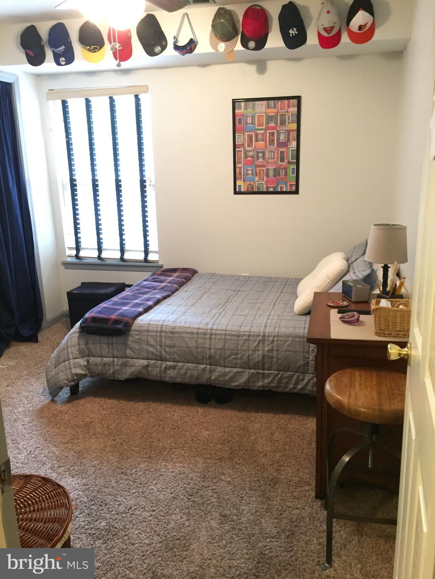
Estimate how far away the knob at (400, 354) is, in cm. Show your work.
Edges: (387, 353), (411, 353)
True span ≈ 6.8 cm
Apparent span = 411 - 387 = 24 px
Focal length ≈ 490 px
Distance from the camera = focal length × true span / apparent span = 490 × 6.8 / 24 = 138.8 cm
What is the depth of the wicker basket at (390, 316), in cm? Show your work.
Edges: (371, 311), (411, 311)
True span ≈ 15.9 cm
Apparent span = 411 - 371 = 40 px
Distance from the camera = focal length × true span / apparent span = 490 × 15.9 / 40 = 194.8 cm
